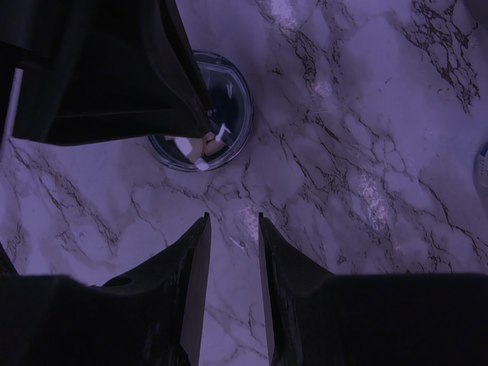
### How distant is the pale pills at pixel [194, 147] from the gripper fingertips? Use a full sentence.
The straight-line distance between the gripper tips and the pale pills at pixel [194, 147] is 6.9 centimetres.

